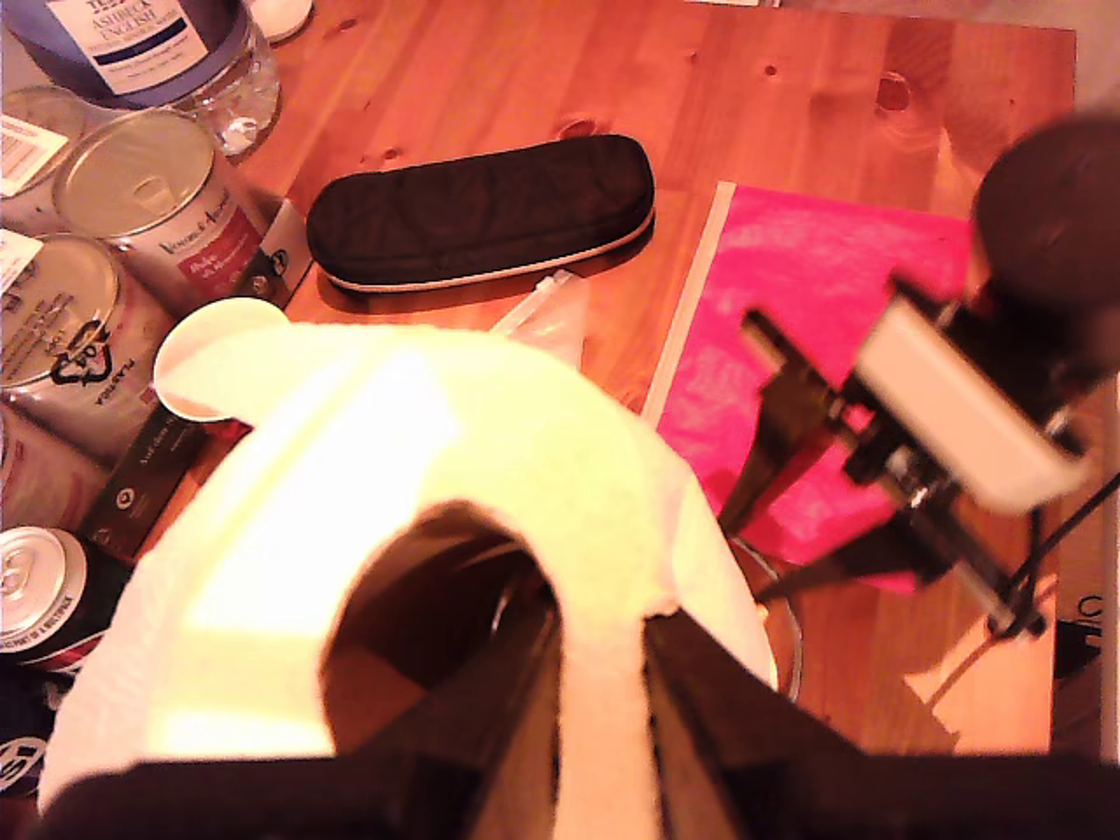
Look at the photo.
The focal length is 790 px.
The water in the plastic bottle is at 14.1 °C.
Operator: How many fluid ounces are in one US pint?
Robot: 16 US fluid ounces
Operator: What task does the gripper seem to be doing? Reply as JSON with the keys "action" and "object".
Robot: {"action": "grasping", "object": "white paper roll"}
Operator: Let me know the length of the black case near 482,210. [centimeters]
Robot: 23.4 centimeters
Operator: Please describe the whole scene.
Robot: A dark gripper is at a large white paper roll on a reddish wooden table. Behind the roll are a black zipped case and a bright pink bag, with tins, drink cans and a water bottle crowded along the left. A black stand holding a pale device is on the right.
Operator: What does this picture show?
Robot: It shows a gripper's dark jaws at the wall of a white paper roll on a wooden table, with tins, a black case and a pink bag around it.
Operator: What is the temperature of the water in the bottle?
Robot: The water is at 14.1 °C.
